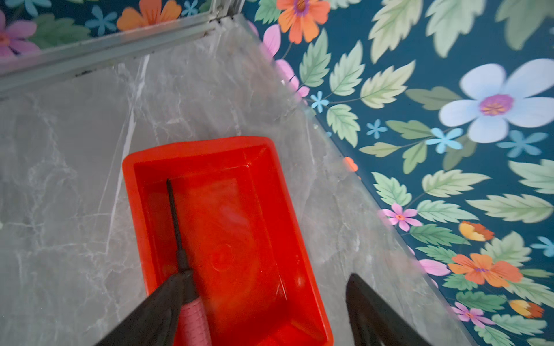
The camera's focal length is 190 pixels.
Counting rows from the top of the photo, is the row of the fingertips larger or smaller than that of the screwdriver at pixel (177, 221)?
Larger

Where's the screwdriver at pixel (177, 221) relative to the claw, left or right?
Left

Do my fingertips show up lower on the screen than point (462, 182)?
Yes

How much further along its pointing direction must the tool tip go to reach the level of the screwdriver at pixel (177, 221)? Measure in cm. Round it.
8 cm

